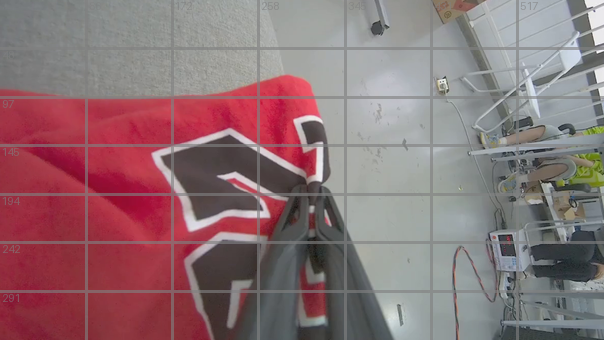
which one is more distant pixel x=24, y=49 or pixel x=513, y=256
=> pixel x=513, y=256
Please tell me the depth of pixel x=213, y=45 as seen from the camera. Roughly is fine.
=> 9 inches
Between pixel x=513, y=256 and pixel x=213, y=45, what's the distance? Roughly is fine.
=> 90 inches
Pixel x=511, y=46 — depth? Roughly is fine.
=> 96 inches
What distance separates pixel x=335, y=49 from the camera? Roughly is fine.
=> 40 inches
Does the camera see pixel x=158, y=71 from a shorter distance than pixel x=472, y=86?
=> yes
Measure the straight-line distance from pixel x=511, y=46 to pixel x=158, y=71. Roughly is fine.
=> 133 inches
